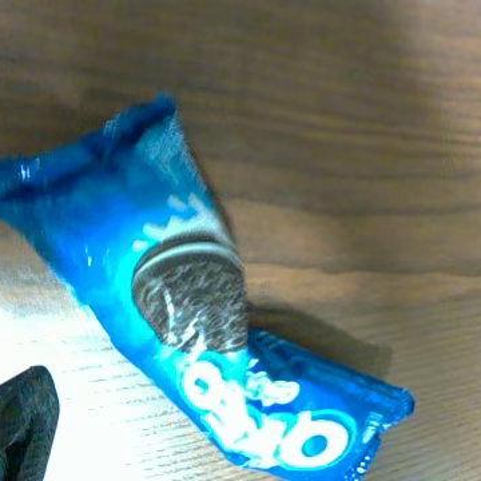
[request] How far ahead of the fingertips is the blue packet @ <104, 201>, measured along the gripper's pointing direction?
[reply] about 4.3 centimetres
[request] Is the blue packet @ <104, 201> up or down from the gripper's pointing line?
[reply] up
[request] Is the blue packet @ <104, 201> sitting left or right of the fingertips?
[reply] left
